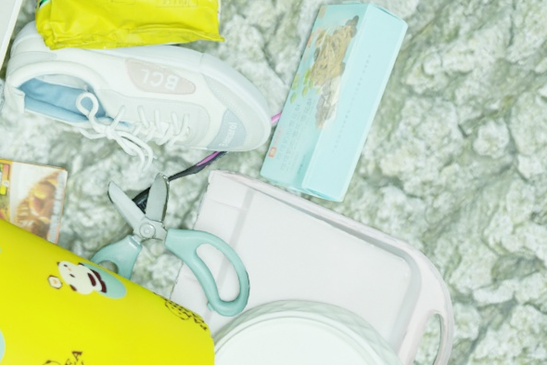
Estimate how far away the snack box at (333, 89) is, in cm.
77.9
